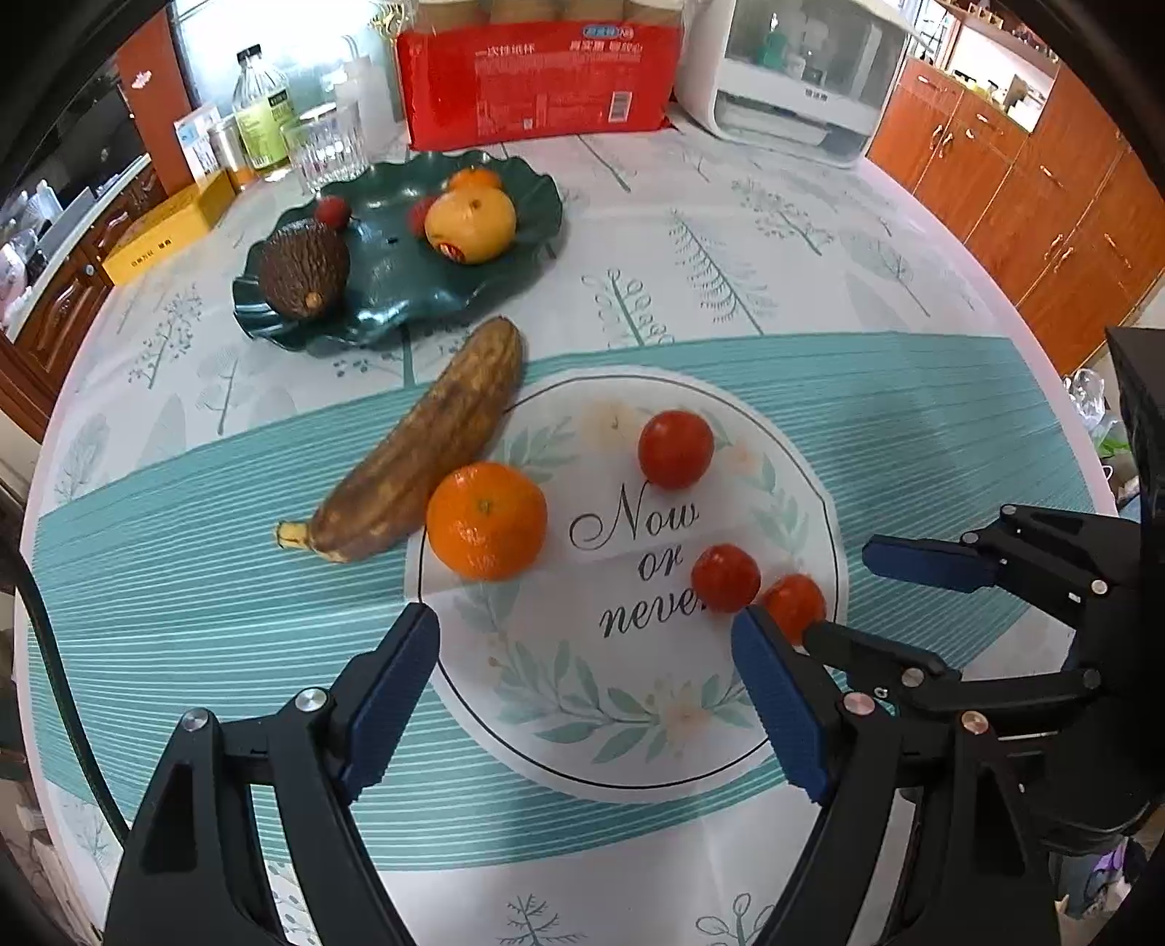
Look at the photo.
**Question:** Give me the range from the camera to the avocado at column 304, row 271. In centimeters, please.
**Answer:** 19.3 cm

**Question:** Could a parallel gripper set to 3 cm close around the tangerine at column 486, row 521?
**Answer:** No

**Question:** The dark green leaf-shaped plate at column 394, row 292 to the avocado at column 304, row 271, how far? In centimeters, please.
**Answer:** 6.2 cm

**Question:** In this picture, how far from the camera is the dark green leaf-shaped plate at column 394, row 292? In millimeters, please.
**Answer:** 242 mm

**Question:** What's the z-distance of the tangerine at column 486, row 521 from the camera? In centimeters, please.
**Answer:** 15.4 cm

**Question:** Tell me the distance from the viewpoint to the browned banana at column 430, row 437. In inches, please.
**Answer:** 6.7 in

